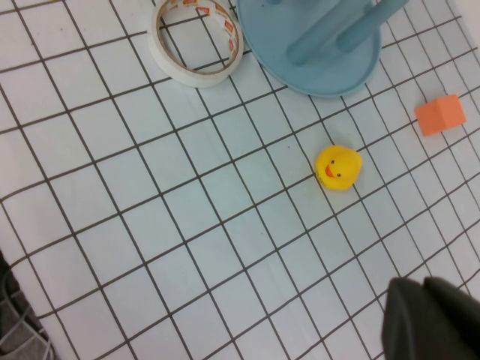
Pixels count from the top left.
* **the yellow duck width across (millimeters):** 47
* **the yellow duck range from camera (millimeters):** 447
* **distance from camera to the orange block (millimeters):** 529
